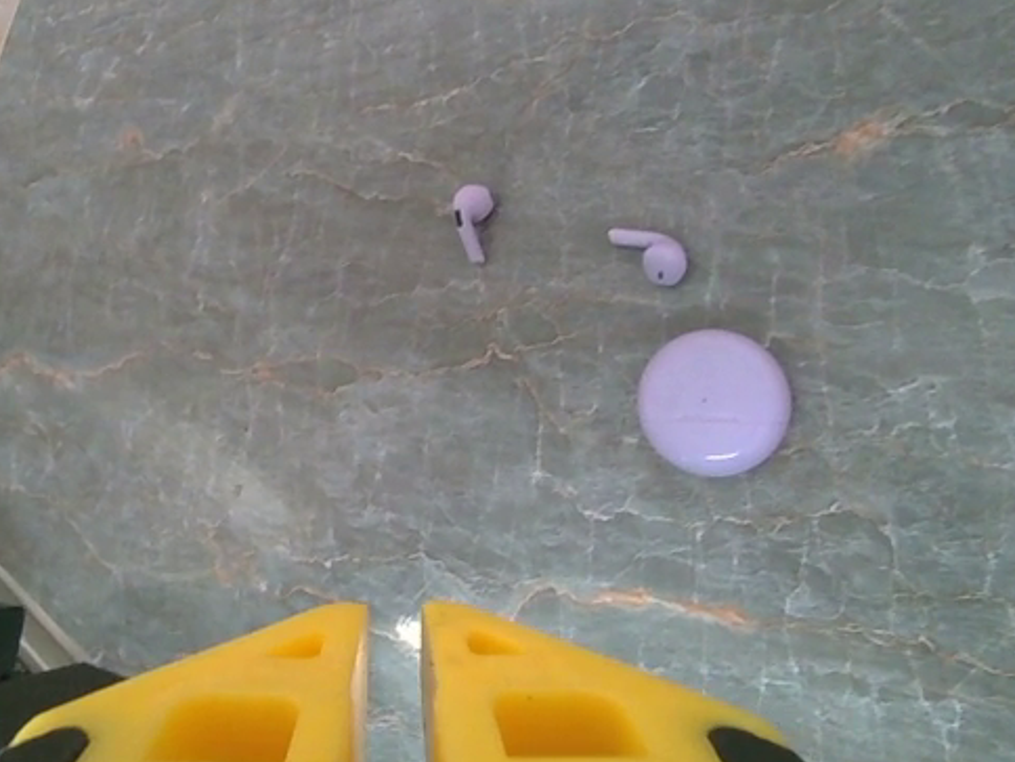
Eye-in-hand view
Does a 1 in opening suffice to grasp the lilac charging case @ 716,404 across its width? no
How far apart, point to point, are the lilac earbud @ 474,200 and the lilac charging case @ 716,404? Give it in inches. 5.0 in
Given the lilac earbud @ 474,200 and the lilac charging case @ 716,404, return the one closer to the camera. the lilac charging case
